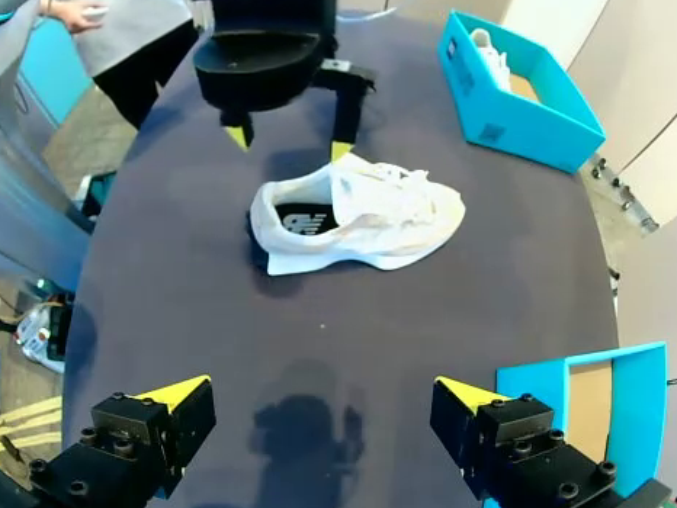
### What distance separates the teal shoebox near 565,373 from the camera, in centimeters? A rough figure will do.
It's about 23 centimeters away.

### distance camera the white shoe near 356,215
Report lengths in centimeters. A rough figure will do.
That's 31 centimeters.

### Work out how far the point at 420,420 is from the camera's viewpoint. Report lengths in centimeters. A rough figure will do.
The depth is 34 centimeters.

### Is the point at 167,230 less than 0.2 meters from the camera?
no

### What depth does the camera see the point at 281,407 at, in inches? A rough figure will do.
Roughly 13 inches from the viewpoint.

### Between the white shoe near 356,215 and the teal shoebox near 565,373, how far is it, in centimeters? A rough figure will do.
Roughly 28 centimeters.

